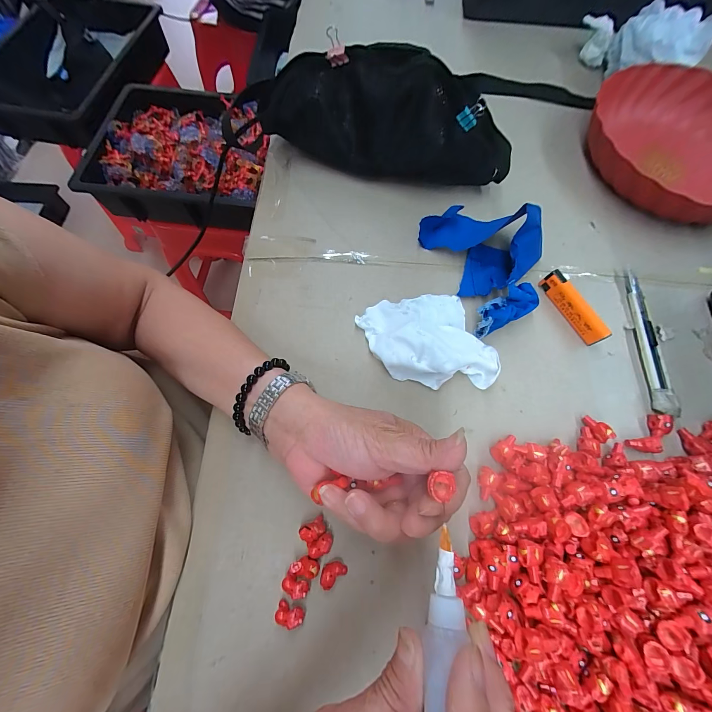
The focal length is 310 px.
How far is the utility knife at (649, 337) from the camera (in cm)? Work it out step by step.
Opposite edges: (627, 272), (667, 415)
Physical size parallel to the image plane ≈ 15.0 cm
Size in pixels = √((667 − 627)² + (415 − 272)²) = 148 px
Depth = focal length × physical size ÷ size in pixels = 310 × 15.0 ÷ 148 = 31.4 cm
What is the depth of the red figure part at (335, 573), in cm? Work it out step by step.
Opposite edges: (320, 585), (343, 562)
Physical size parallel to the image plane ≈ 2.5 cm
Size in pixels = √((343 − 320)² + (585 − 562)²) = 33 px
Depth = focal length × physical size ÷ size in pixels = 310 × 2.5 ÷ 33 = 23.5 cm
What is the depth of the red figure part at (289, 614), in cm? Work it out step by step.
Opposite edges: (275, 610), (303, 621)
Physical size parallel to the image plane ≈ 2.2 cm
Size in pixels = √((303 − 275)² + (621 − 610)²) = 30 px
Depth = focal length × physical size ÷ size in pixels = 310 × 2.2 ÷ 30 = 22.7 cm
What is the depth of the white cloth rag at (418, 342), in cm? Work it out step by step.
Opposite edges: (369, 350), (495, 350)
Physical size parallel to the image plane ≈ 11.8 cm
Size in pixels = 495 − 369 = 126 px
Depth = focal length × physical size ÷ size in pixels = 310 × 11.8 ÷ 126 = 29.0 cm
